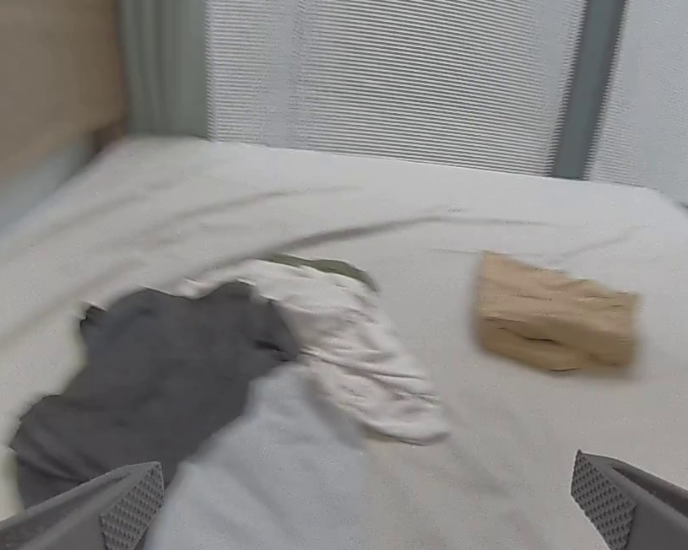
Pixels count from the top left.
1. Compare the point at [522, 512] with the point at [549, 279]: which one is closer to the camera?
the point at [522, 512]
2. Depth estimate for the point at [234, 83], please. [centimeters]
about 136.5 centimeters
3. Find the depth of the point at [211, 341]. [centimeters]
about 46.6 centimeters
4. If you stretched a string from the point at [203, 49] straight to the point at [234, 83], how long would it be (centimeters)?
about 18.4 centimeters
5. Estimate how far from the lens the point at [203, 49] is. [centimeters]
about 119.4 centimeters
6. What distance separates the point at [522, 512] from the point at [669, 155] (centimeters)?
about 183.9 centimeters
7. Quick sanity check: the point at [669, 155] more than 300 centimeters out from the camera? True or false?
false
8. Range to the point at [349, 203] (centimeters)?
about 97.0 centimeters
